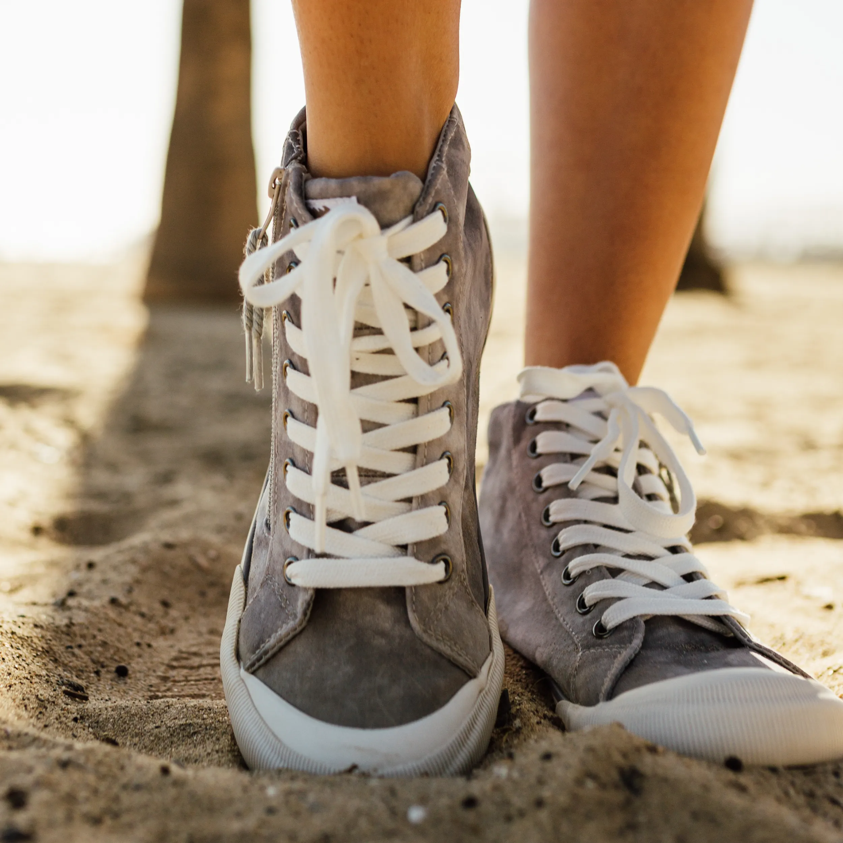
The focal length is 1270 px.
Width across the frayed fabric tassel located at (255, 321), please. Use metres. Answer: Around 0.008 m across.
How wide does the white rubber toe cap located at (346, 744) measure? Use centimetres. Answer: Approximately 9.4 cm.
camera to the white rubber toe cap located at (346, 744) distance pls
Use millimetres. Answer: 448 mm from the camera.
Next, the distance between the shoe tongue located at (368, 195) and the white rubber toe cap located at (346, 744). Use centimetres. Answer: Approximately 19.8 cm.
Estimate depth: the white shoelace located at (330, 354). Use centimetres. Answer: Roughly 45.1 cm from the viewpoint.
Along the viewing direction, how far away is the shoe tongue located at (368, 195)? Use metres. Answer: 0.466 m.
